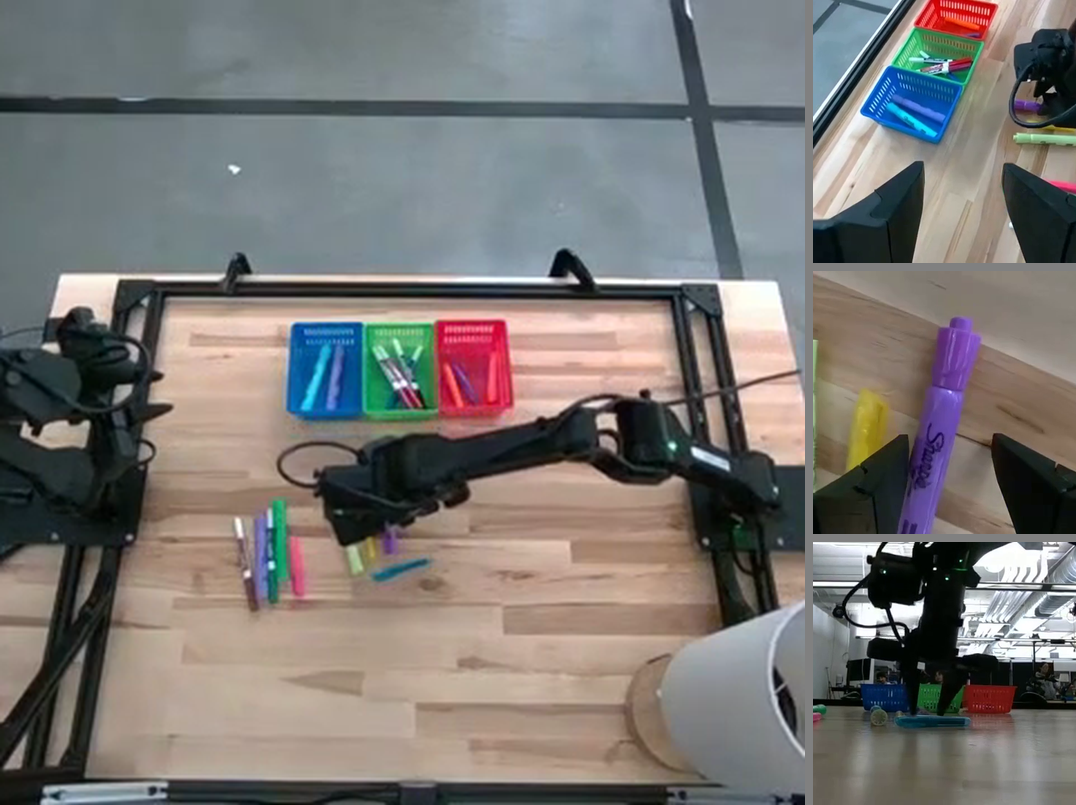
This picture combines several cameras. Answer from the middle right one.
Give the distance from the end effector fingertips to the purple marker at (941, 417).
Around 0.018 m, I'd say.
